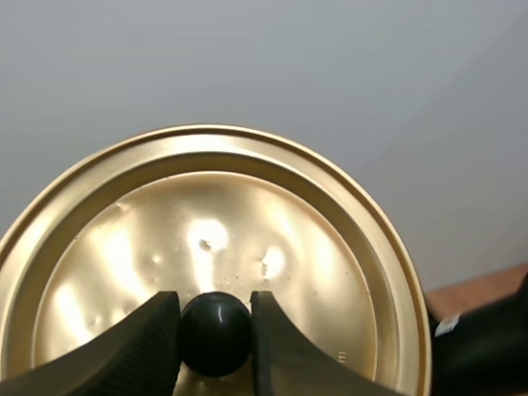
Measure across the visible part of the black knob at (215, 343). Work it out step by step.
Actual size ≈ 2.7 cm
Endpoints: (215, 292), (215, 376)
Apparent size = 376 - 292 = 84 px
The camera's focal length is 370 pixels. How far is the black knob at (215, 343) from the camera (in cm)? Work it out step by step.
Depth = focal length · actual size / apparent size = 370 · 2.7 / 84 = 11.9 cm
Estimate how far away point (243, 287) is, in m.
0.148
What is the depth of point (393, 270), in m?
0.150
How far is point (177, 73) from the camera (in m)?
0.354
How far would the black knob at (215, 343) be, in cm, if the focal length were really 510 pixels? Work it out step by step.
Depth = focal length · actual size / apparent size = 510 · 2.7 / 84 = 16.4 cm
